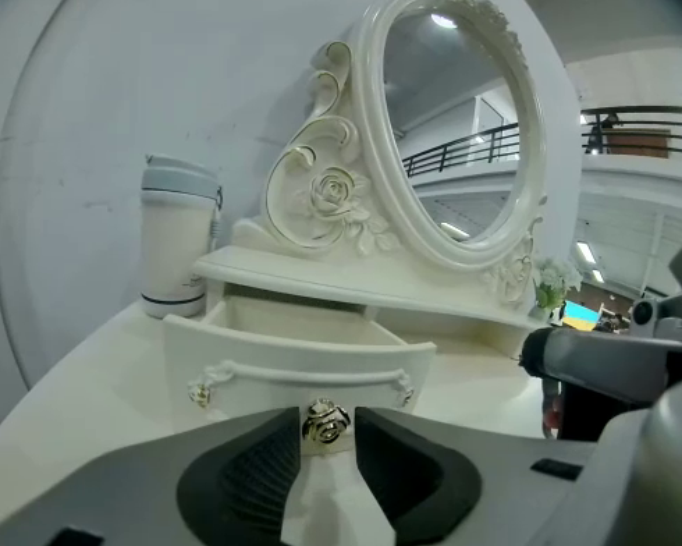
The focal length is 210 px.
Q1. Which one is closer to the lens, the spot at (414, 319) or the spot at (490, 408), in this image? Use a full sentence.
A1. Comparing the spot at (414, 319) with the spot at (490, 408), the nearer to the camera is the spot at (490, 408).

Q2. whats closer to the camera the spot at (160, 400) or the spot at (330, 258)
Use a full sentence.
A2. Out of the spot at (160, 400) and the spot at (330, 258), closest to the camera is the spot at (160, 400).

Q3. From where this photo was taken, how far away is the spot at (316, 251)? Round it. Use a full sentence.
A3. The spot at (316, 251) appears at a camera distance of 30 centimeters.

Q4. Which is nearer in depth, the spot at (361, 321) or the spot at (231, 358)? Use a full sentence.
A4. Of the two, the spot at (361, 321) and the spot at (231, 358), the one nearest the camera is the spot at (231, 358).

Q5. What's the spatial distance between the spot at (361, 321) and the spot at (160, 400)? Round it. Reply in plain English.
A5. Straight-line distance, the spot at (361, 321) to the spot at (160, 400): 18 centimeters.

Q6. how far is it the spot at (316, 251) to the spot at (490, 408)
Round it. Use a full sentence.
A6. The real-world distance between the spot at (316, 251) and the spot at (490, 408) is approximately 31 centimeters.

